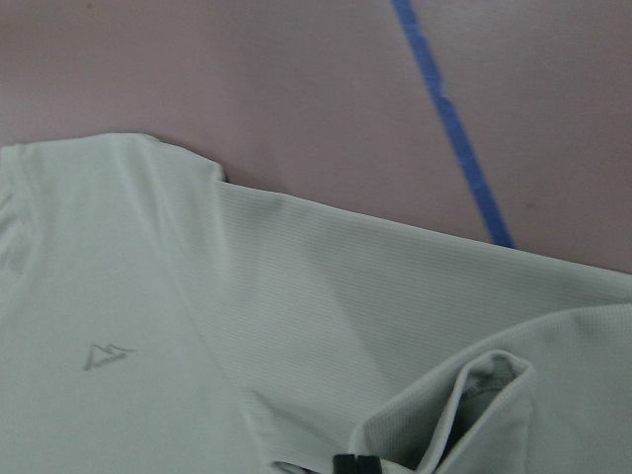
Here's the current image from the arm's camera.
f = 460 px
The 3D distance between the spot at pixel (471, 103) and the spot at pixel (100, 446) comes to 15.3 in.
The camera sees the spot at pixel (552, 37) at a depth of 10.5 in.
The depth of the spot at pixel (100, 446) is 14.9 in.
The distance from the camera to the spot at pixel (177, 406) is 13.9 in.
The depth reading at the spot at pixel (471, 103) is 11.2 in.
